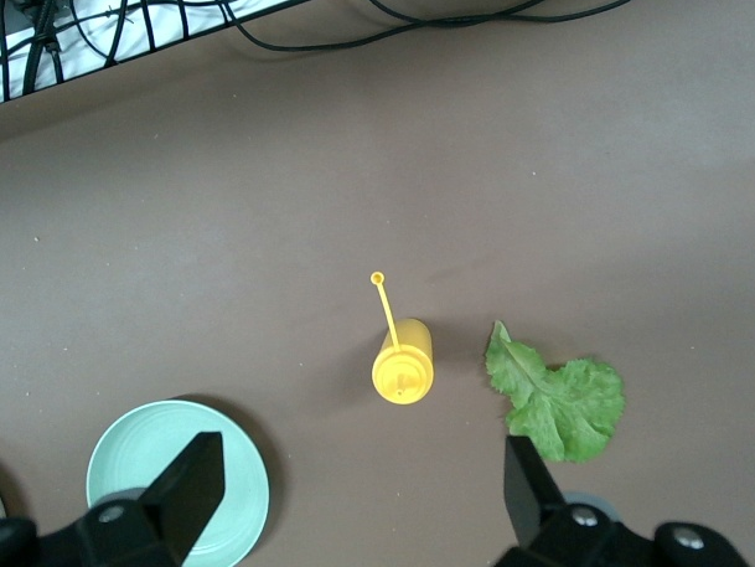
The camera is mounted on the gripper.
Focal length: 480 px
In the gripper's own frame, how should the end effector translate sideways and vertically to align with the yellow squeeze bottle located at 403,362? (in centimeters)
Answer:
1.5 cm to the right / 3.1 cm down
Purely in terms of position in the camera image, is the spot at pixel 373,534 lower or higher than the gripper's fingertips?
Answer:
lower
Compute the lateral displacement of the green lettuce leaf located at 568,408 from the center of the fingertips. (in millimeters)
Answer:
188 mm to the right
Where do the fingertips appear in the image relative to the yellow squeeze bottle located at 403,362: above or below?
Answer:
below
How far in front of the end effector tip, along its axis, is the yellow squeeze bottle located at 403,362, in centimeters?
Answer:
about 19.3 cm
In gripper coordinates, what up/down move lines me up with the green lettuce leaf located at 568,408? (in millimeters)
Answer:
120 mm down
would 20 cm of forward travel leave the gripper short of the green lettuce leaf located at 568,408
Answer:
yes
